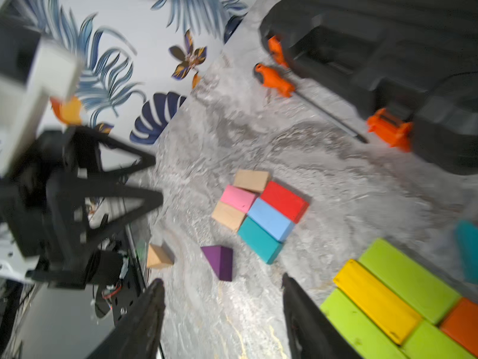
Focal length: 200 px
the rectangle at pixel (397, 319) separation from fingertips: 16.8 cm.
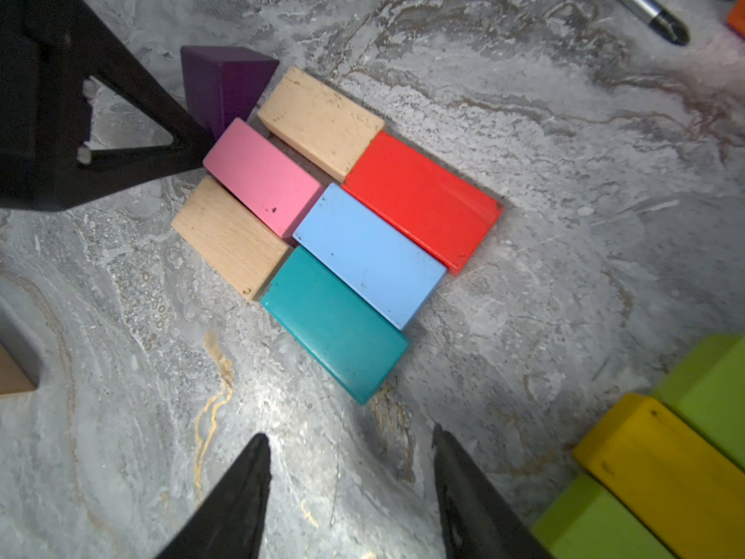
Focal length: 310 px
the pink brick separation from fingertips: 10.8 cm.
